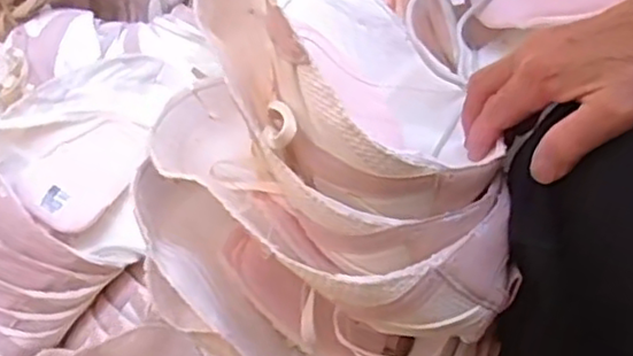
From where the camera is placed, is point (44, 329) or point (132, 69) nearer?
point (44, 329)

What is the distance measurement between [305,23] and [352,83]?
0.049 metres

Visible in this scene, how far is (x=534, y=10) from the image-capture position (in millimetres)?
499

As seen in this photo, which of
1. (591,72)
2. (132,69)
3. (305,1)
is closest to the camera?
(591,72)

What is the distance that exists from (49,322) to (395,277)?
15.71 inches

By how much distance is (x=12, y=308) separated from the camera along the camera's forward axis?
64.8cm

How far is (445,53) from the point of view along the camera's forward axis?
50.3 centimetres

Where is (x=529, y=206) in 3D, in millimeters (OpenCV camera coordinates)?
(116, 15, 386)

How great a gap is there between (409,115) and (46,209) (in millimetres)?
371

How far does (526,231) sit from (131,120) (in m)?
0.459

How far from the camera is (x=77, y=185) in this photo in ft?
2.285

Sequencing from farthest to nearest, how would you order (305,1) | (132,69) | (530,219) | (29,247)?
(132,69), (29,247), (305,1), (530,219)

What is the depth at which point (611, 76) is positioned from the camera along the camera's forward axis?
34.3 centimetres

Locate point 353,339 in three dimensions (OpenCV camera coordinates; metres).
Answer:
(0.023, 0.096, 0.437)

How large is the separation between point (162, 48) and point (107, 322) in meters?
0.277

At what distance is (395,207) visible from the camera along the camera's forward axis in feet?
1.253

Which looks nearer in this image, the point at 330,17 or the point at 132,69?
the point at 330,17

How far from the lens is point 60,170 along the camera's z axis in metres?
0.696

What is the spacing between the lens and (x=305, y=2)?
1.521 feet

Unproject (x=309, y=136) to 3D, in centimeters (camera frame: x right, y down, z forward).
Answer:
(-0.3, -2.2, 38.1)

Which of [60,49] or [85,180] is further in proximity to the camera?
[60,49]

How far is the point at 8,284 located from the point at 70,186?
10.1 centimetres

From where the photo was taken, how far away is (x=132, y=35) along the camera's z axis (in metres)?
0.783
